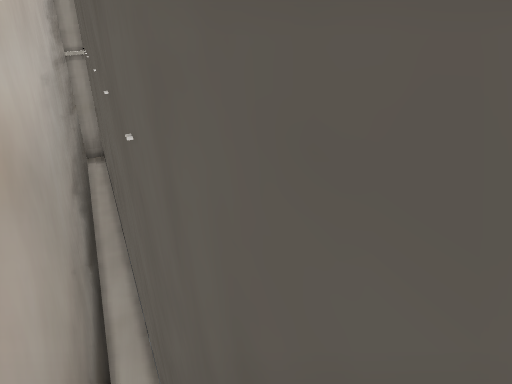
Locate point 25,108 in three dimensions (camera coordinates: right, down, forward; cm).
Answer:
(-42.6, -15.4, 79.2)

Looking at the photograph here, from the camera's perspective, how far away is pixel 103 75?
3.685 feet

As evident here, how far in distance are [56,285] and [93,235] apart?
176.2 cm

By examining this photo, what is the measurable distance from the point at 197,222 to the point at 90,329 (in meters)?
1.056

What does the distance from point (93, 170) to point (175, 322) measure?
3.517 m

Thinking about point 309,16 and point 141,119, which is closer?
point 309,16

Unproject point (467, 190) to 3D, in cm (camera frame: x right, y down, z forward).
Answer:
(3.2, 0.0, 6.5)

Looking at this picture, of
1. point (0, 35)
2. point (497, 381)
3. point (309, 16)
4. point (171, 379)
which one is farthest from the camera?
point (171, 379)

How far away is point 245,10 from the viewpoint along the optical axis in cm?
13.5

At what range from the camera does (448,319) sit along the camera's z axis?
0.075 metres

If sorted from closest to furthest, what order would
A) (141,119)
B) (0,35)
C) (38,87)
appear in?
(141,119), (0,35), (38,87)

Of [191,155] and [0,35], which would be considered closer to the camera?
[191,155]

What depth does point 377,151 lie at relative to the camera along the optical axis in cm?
8.5

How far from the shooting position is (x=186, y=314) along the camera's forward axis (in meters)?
0.421

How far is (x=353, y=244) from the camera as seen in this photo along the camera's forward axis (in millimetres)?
100

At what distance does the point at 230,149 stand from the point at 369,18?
0.342ft

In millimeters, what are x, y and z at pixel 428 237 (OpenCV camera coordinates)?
(30, 8, 76)

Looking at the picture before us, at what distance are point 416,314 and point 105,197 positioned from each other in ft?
10.796

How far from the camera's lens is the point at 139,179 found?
653mm

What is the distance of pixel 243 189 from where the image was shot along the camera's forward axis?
6.75 inches

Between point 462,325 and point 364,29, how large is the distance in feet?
0.183

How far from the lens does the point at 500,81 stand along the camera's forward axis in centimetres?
5.7

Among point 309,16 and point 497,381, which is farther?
point 309,16
